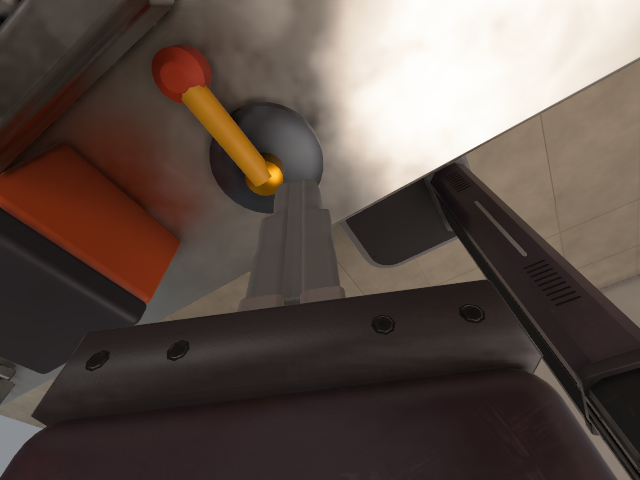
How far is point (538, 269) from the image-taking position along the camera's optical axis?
54.2cm

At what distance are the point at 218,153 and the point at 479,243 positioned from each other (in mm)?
624

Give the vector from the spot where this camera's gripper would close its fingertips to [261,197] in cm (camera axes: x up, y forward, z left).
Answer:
(1.8, 9.8, 3.9)

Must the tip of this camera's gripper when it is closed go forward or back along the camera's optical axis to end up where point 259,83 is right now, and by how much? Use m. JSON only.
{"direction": "forward", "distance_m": 0.064}

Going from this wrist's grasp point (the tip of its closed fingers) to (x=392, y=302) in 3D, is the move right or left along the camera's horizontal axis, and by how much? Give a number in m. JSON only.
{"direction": "right", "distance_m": 0.025}

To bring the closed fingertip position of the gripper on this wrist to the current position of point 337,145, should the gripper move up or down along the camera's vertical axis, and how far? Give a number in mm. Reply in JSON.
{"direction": "up", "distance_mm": 60}

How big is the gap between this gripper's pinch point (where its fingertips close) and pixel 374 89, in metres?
0.13

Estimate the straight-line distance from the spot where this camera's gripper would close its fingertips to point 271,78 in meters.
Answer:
0.12

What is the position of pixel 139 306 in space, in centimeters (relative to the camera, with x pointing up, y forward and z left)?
(-4.9, 22.1, 13.3)

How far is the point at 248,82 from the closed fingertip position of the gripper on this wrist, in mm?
122

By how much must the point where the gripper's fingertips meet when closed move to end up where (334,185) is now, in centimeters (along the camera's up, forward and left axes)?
(3.1, 11.5, -2.2)

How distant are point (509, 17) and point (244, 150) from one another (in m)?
0.20

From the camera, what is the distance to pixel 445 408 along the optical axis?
47 millimetres

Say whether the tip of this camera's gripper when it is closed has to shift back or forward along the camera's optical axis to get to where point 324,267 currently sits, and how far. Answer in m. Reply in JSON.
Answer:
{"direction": "back", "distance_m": 0.061}

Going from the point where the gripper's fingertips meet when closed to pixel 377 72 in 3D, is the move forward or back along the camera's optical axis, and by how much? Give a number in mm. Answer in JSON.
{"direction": "forward", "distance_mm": 63}

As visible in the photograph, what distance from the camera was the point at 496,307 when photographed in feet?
0.20

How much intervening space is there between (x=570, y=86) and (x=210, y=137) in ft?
0.91

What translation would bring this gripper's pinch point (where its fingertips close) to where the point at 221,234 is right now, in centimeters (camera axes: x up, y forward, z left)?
(-1.2, 14.1, 8.7)

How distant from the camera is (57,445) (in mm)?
50

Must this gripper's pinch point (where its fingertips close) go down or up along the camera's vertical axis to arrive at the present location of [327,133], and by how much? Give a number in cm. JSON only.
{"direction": "up", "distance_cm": 6.8}
